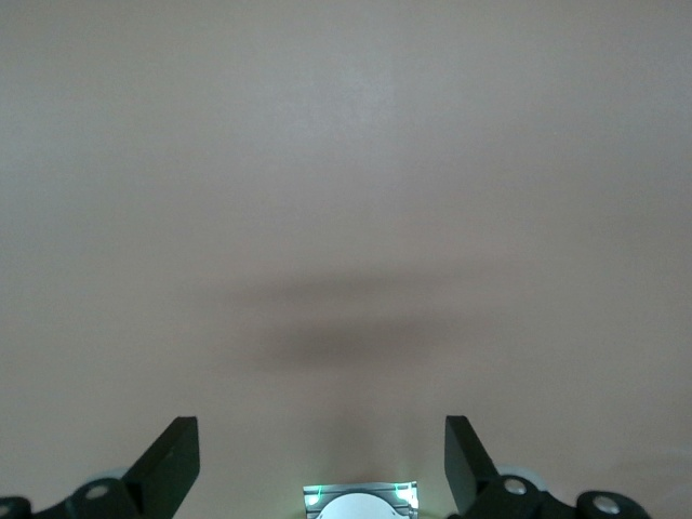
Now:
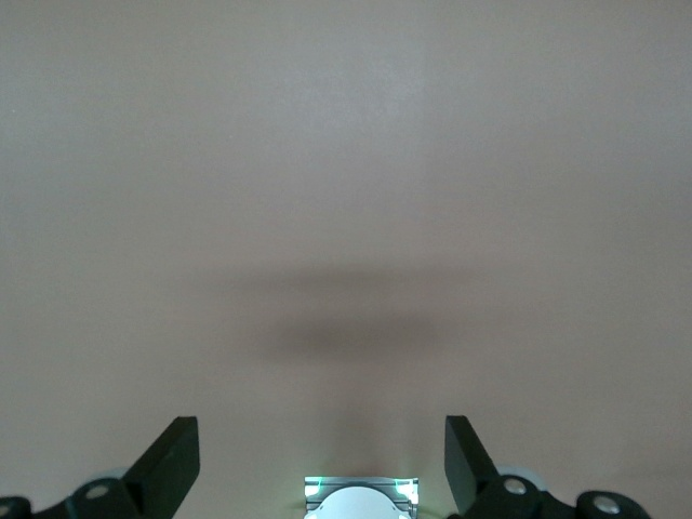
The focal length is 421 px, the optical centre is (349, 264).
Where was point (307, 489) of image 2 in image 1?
[307, 498]
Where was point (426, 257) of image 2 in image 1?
[409, 260]
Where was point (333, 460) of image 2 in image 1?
[331, 467]
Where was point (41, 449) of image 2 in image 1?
[42, 472]
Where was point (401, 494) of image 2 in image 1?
[401, 499]
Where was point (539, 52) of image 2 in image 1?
[505, 51]
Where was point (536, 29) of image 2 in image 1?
[501, 29]
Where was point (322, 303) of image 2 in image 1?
[309, 311]
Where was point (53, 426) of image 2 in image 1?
[52, 449]
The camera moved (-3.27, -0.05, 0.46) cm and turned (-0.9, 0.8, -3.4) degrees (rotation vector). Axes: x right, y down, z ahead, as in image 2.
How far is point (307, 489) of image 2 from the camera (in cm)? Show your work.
In image 1: (307, 498)
Lens distortion: small
Without the rotation = (307, 498) rotated by (0.9, -0.8, 3.4) degrees = (288, 487)
Shift in x = 288 - 307 = -19 px
Pixels from centre = 288 - 349 = -61 px
Depth = (focal length * move right - pixels from centre * move ahead) / shift = (421 * (-3.27) - (-61) * 0.46) / (-19) = (-1376.67 - (-28.06)) / (-19) = -1348.61 / (-19) = 71.0 cm
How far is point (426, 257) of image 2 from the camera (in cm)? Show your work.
In image 1: (409, 260)
Lens distortion: small
Without the rotation = (409, 260) rotated by (0.9, -0.8, 3.4) degrees = (403, 257)
Shift in x = 403 - 426 = -23 px
Pixels from centre = 403 - 349 = 54 px
Depth = (focal length * move right - pixels from centre * move ahead) / shift = (421 * (-3.27) - 54 * 0.46) / (-23) = (-1376.67 - 24.84) / (-23) = -1401.51 / (-23) = 60.9 cm
